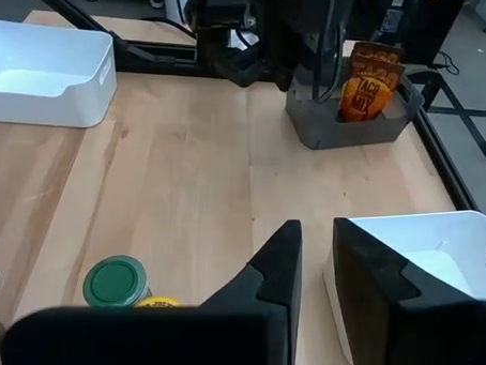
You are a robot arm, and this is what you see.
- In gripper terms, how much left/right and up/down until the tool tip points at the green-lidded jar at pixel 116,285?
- 13.5 centimeters left and 11.5 centimeters down to line up with the green-lidded jar at pixel 116,285.
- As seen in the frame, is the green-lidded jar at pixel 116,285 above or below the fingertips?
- In the frame, the green-lidded jar at pixel 116,285 is below the fingertips.
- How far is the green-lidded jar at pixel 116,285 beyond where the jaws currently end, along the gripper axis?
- That'd be 11.9 centimeters.
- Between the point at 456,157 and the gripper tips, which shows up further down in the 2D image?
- In the 2D image, the gripper tips appear further down.
